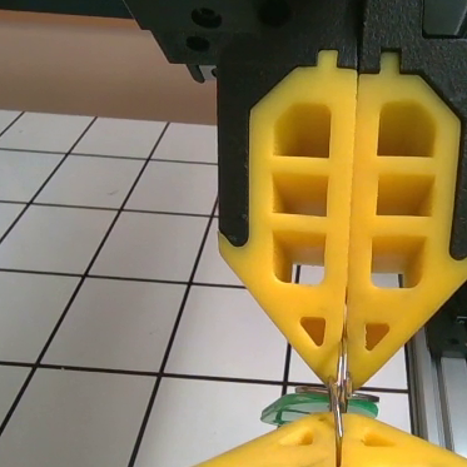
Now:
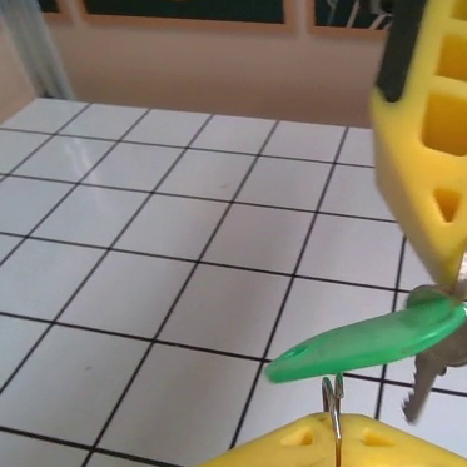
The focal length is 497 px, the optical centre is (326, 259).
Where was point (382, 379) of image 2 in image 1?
[285, 382]
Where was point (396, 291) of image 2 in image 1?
hidden
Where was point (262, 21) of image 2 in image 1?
hidden
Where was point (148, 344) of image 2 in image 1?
[29, 370]
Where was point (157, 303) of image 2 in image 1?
[38, 324]
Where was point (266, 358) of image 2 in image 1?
[163, 372]
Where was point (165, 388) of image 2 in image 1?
[51, 416]
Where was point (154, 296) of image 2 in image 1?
[35, 316]
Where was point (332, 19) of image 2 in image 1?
hidden
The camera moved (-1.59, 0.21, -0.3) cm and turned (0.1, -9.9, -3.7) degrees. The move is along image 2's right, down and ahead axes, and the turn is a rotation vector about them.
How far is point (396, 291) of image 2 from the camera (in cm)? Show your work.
Match in image 1: hidden, so can't triangulate
Depth by eye: about 46.6 cm
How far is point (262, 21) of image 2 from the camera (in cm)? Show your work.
Match in image 1: hidden, so can't triangulate
Depth by eye: about 68.3 cm
